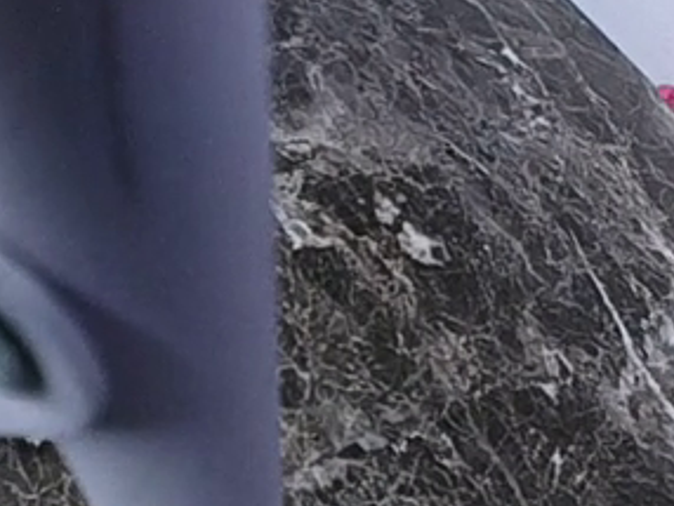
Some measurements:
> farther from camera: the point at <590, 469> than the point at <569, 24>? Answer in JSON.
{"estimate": false}
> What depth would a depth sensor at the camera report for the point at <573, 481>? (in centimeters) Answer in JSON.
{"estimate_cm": 21.5}
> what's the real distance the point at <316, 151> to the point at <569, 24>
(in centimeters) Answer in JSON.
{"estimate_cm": 15.9}
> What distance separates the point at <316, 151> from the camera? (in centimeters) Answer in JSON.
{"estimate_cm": 24.2}
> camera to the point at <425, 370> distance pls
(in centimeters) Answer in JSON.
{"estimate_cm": 21.5}
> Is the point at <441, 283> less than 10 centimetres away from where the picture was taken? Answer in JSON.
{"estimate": false}
